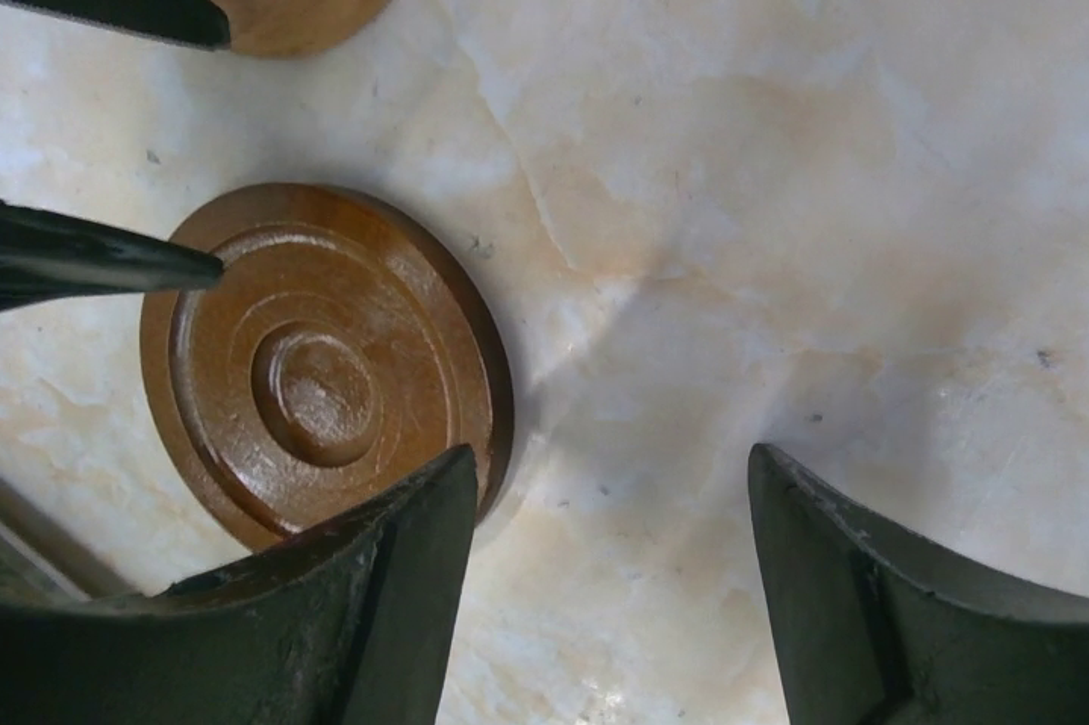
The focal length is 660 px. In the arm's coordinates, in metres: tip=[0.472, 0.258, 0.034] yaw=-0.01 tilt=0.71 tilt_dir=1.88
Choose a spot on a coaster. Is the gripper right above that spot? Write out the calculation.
Coaster: pixel (329, 370)
Spot straight below the gripper: (625, 443)
Error right in the picture: about -0.080 m
Error up in the picture: about 0.014 m
Picture right, in the arm's axes = (cos(yaw), sin(yaw)) = (cos(-0.01), sin(-0.01)) = (1.000, -0.010)
Picture up, in the arm's axes = (-sin(yaw), cos(yaw)) = (0.010, 1.000)
Move = error right * picture right + error up * picture up = -0.080 * (1.000, -0.010) + 0.014 * (0.010, 1.000) = (-0.080, 0.015) m
New position = tip + move = (0.472, 0.258) + (-0.080, 0.015) = (0.392, 0.273) m
Length of the move = sqrt((-0.080)^2 + 0.015^2) = 0.081 m
Lined up (within 0.02 m)? 0.081 >= 0.02, so no
